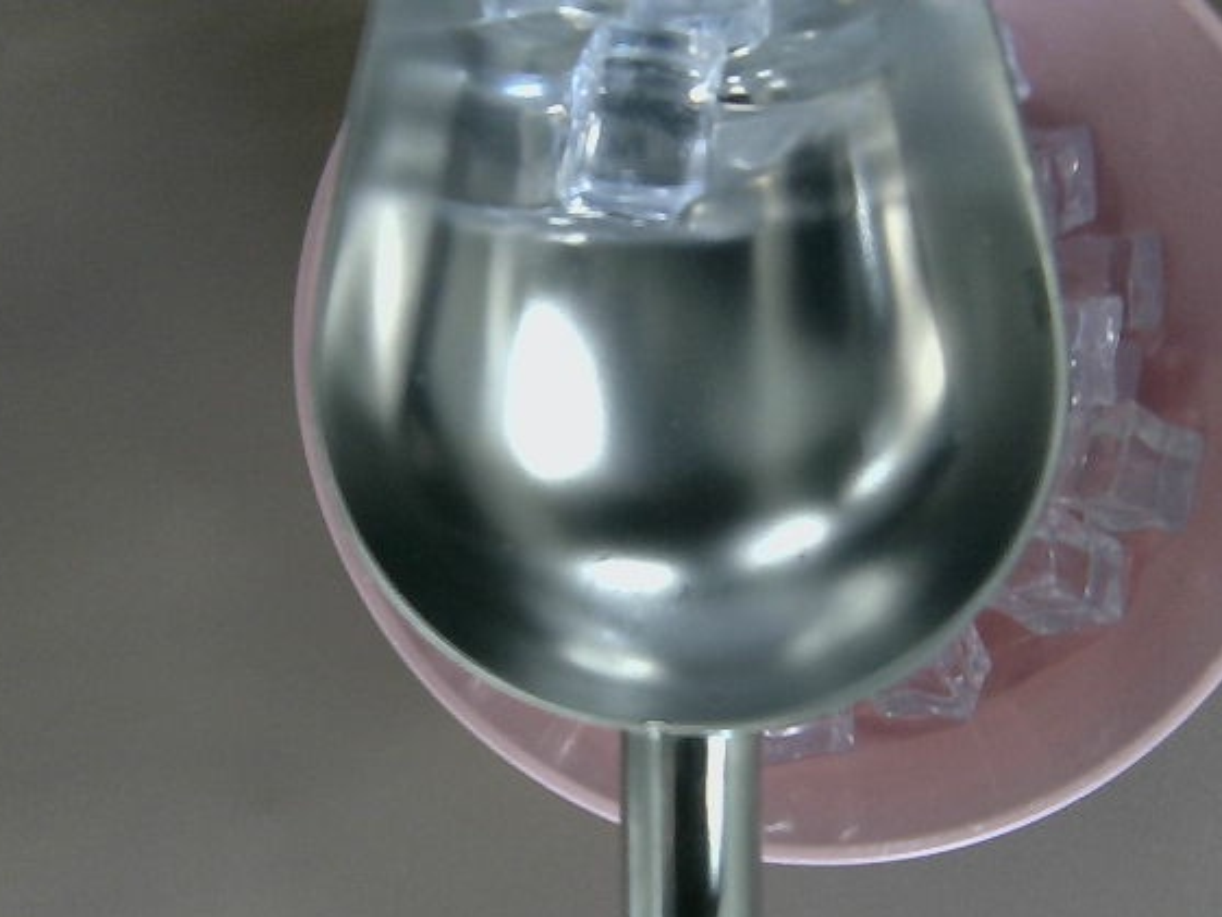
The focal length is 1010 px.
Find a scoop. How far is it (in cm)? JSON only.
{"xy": [689, 473], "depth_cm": 13.4}
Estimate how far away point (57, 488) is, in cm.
29.3
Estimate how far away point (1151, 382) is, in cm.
22.0
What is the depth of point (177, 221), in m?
0.30
